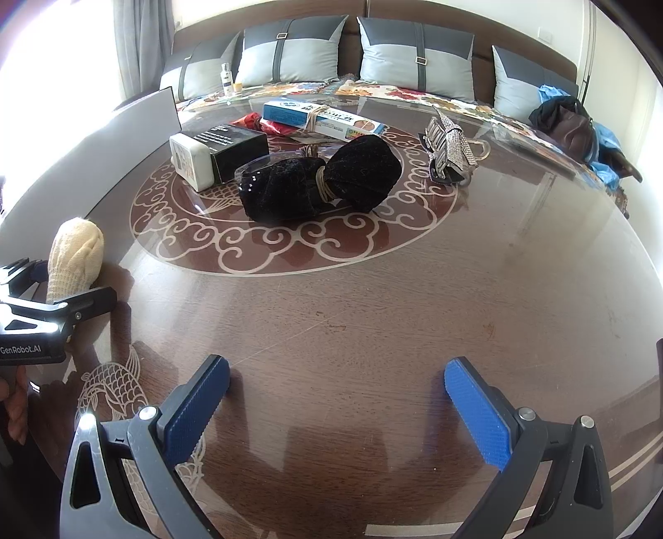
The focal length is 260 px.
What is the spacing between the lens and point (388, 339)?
0.408 feet

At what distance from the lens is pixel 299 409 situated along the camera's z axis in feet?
0.341

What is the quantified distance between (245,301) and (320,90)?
0.981 m

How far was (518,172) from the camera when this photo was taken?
25.8cm

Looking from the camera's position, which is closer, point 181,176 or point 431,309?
point 431,309

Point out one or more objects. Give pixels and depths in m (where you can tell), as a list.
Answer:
- black box [235, 147]: 0.195 m
- small bottle [226, 79]: 0.795 m
- long white-and-blue box [331, 118]: 0.238 m
- dark bag [567, 120]
- black velvet bow [323, 178]: 0.160 m

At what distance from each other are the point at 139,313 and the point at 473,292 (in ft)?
0.704

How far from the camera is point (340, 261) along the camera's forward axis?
155 millimetres

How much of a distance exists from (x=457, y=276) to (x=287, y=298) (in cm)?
10.5

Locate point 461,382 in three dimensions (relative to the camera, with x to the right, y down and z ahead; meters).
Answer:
(0.053, 0.041, 0.092)

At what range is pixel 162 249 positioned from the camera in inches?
6.47

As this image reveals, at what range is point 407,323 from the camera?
0.427 ft

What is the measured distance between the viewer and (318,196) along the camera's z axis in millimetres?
163

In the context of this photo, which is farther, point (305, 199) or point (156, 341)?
point (305, 199)

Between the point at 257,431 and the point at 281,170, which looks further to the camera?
the point at 281,170

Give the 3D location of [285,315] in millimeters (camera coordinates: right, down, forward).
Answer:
(-26, 16, 133)

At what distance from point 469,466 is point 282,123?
1.143ft

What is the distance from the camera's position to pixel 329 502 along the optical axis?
7.8 cm
